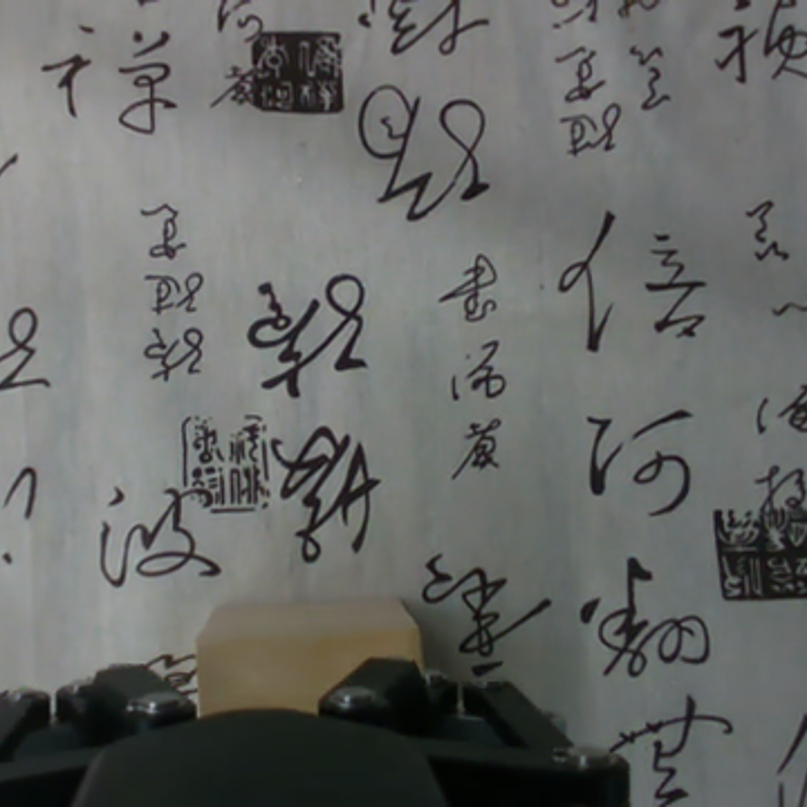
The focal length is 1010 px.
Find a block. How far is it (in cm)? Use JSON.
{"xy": [276, 648], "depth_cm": 27.1}
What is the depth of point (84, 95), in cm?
33.8
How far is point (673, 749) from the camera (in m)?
0.322
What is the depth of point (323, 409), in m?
0.332
